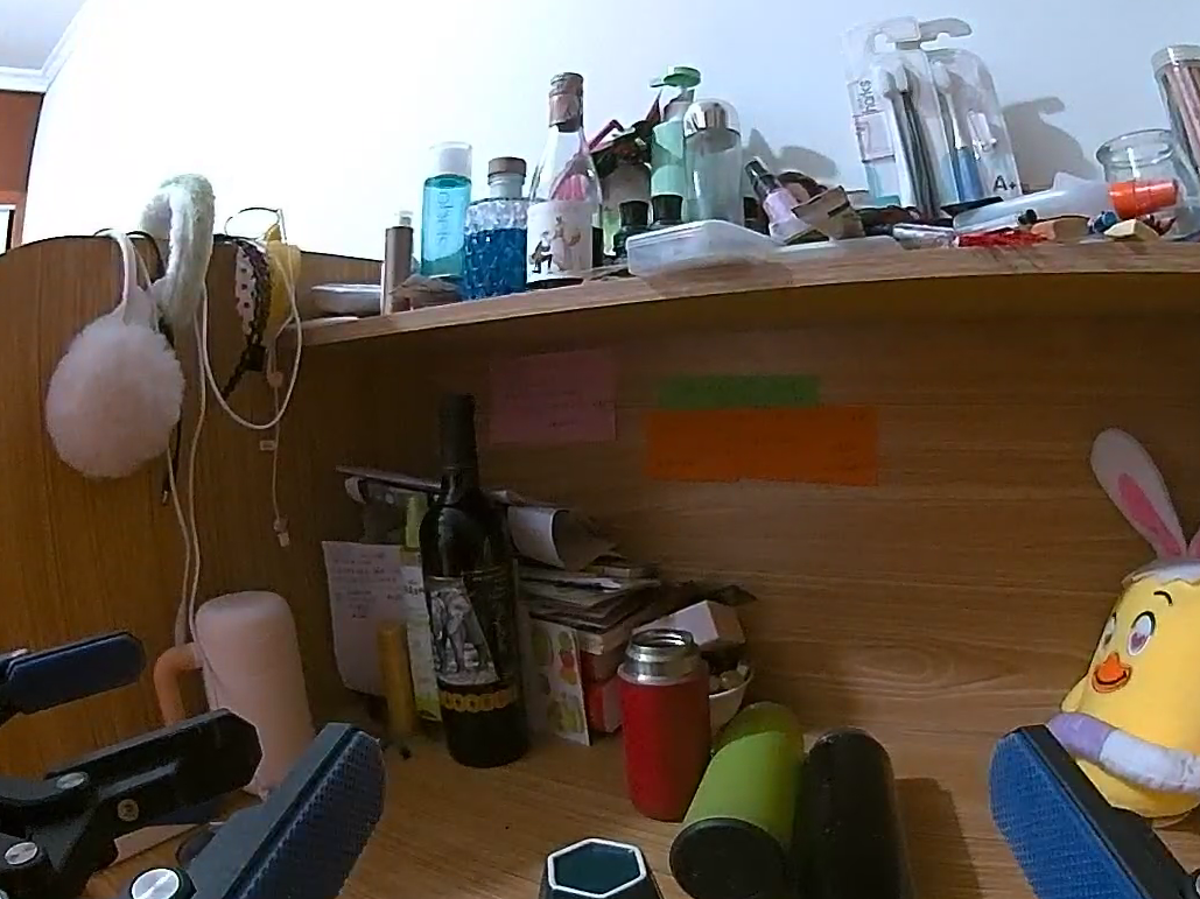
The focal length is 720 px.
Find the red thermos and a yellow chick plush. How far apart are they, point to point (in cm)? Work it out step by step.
Red thermos: pixel (666, 736), depth ≈ 46.3 cm
Yellow chick plush: pixel (1167, 693), depth ≈ 36.5 cm
Difference in the image plane ≈ 31.5 cm
Depth difference = 46.3 − 36.5 = 9.8 cm
Distance = √(difference in the image plane² + depth difference²) = √(31.5² + 9.8²) = 33.0 cm
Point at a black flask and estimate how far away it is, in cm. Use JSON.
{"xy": [853, 859], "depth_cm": 32.9}
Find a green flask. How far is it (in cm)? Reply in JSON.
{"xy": [742, 807], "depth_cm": 38.2}
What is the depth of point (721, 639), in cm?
58.5
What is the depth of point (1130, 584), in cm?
43.6
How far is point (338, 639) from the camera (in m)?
0.633
